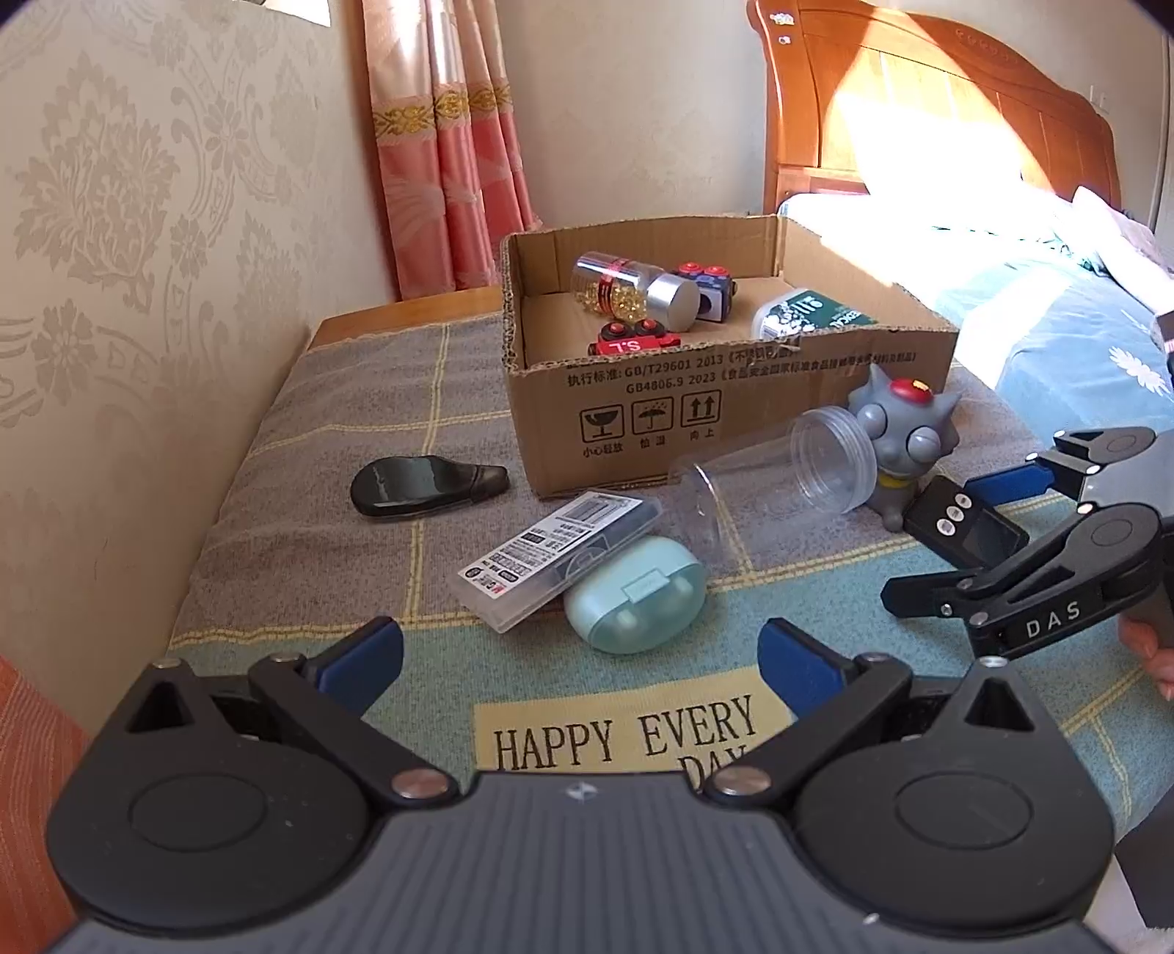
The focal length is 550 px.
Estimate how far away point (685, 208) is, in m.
1.410
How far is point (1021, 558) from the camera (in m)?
0.150
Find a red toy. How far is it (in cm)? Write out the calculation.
Location: (617, 336)
Opposite edges: (596, 339), (674, 333)
Size in pixels = √((674 - 596)² + (339 - 333)²) = 78 px
True size ≈ 4.8 cm
Distance from the camera = focal length × true size / size in pixels = 550 × 4.8 / 78 = 33.8 cm
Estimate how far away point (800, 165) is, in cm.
116.0
